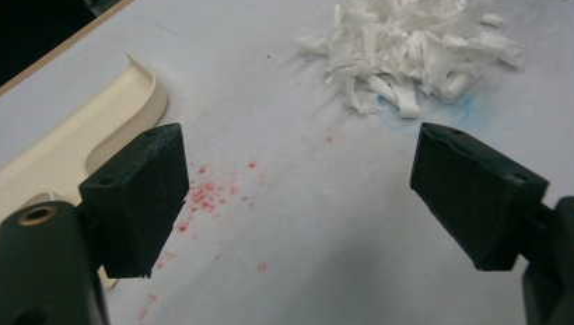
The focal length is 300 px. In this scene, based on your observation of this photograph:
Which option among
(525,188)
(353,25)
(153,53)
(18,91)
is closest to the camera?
(525,188)

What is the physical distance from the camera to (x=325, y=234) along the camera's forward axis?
13.8cm

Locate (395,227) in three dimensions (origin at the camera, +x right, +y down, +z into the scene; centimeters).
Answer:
(4.7, 2.8, 13.1)

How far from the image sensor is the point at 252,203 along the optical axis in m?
0.16

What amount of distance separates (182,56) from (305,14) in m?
0.11

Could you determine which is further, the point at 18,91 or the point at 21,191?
the point at 18,91

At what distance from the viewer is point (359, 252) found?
0.13 meters

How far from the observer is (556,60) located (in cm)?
15.3

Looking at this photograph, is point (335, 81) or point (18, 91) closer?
point (335, 81)

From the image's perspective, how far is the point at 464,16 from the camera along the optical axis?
188mm

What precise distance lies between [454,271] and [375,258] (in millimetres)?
29

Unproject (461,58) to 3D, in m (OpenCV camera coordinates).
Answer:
(0.094, -0.056, 0.163)

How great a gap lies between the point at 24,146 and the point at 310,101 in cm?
25.5

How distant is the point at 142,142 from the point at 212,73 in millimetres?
158

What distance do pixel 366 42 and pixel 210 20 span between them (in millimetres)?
164

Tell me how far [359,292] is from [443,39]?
0.488 feet

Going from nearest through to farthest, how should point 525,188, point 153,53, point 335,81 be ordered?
point 525,188 < point 335,81 < point 153,53

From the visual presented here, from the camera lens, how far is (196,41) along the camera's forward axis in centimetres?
27.3

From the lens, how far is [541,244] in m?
0.07

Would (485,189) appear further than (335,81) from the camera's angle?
No

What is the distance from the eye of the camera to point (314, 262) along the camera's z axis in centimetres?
13.3

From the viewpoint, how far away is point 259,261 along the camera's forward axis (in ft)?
0.46

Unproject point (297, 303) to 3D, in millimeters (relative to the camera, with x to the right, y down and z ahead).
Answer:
(4, 58, 126)
